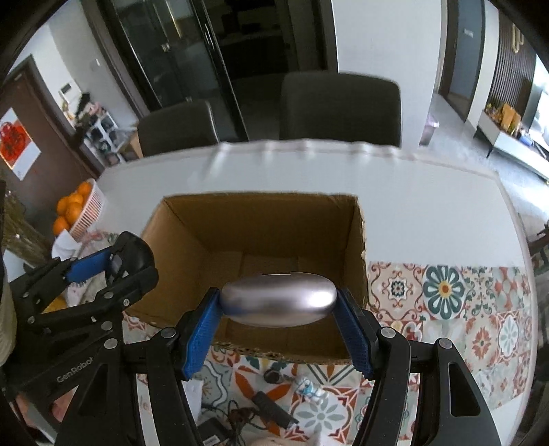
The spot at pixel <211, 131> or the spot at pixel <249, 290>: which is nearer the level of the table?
the spot at pixel <211, 131>
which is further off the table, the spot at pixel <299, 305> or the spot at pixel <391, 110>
the spot at pixel <299, 305>
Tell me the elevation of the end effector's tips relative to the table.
7.2 in
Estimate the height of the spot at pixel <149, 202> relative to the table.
0.0 in
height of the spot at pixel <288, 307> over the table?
8.3 in
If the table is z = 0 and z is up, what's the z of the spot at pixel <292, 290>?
8.4 in
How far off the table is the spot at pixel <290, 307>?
8.3 in
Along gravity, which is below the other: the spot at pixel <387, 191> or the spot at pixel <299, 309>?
the spot at pixel <387, 191>
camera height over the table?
12.3 in
